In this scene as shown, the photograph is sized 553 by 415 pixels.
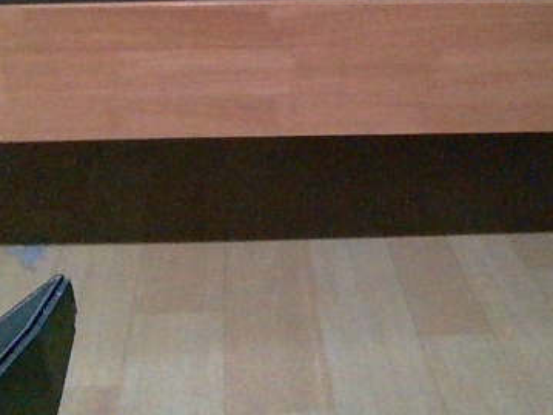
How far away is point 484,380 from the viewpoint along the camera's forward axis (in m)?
0.776

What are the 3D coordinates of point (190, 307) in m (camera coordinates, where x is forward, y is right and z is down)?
(0.883, -0.123, 0.141)

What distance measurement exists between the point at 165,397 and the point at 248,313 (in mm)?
172

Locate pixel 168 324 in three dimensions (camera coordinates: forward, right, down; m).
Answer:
(0.855, -0.148, 0.160)

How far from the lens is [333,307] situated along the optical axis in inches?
34.80

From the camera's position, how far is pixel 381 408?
2.436 feet

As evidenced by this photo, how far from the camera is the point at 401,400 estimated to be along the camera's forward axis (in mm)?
751

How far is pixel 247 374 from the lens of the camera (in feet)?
2.579

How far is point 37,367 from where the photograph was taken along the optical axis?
87 mm

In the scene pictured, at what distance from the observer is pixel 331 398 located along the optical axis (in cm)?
75.4

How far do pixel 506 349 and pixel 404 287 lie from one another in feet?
0.536

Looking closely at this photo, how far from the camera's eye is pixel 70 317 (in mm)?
97

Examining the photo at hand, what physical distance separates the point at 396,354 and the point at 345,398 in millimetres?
103

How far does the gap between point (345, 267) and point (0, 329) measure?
0.881 meters

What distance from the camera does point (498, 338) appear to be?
0.835m

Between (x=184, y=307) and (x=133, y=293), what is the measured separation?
0.082 meters

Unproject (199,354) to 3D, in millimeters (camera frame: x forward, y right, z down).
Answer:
(815, -101, 190)

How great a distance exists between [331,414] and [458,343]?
20.9 centimetres
